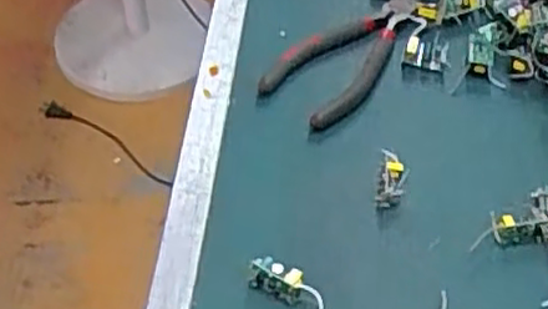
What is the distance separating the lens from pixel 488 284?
15.61 inches

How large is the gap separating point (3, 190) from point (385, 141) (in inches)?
40.91

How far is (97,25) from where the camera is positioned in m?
1.546

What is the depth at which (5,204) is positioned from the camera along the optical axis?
52.93 inches

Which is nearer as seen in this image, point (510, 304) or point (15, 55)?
point (510, 304)

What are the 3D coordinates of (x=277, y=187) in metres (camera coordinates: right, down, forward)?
(0.002, 0.016, 0.429)

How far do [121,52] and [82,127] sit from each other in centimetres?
15.1

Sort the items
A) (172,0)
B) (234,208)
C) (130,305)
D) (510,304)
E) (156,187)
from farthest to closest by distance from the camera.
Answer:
(172,0), (156,187), (130,305), (234,208), (510,304)

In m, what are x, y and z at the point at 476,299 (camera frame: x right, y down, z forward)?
(0.094, 0.067, 0.391)

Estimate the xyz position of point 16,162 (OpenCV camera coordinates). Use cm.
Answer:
(-40.5, 1.2, 140.6)

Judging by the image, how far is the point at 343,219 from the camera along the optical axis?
415 millimetres

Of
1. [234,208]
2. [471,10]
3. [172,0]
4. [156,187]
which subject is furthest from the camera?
[172,0]

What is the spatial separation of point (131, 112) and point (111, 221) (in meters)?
0.206

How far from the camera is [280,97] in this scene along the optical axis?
457 mm

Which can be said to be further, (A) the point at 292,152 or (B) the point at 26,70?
(B) the point at 26,70

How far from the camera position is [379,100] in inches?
18.32

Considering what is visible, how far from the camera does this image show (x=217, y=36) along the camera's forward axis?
502mm

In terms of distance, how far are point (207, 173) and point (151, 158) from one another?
96.4 centimetres

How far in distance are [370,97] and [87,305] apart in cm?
87.2

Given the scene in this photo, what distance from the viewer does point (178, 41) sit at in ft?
4.774

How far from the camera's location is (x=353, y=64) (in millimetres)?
475

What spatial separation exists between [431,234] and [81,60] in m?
1.197

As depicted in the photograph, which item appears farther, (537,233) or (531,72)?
(531,72)
